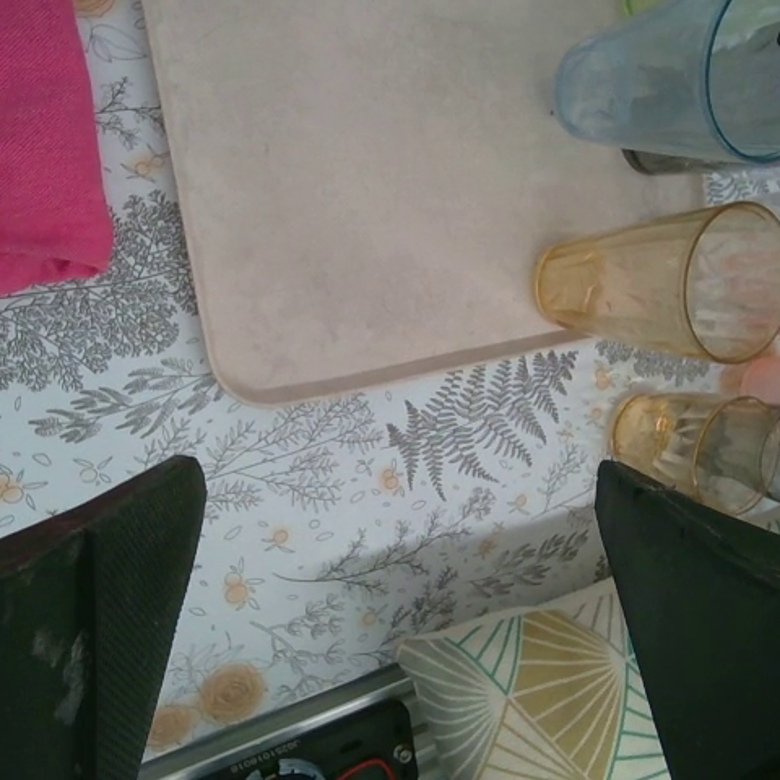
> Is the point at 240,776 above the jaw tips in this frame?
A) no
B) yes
A
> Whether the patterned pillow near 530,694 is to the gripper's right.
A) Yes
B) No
A
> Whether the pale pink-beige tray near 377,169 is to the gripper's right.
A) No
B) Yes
A
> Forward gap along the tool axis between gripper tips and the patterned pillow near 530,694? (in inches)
0.8in
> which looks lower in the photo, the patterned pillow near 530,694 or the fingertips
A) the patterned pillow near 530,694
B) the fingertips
A
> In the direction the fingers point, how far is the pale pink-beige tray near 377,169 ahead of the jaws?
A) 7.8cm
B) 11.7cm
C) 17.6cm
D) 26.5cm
D
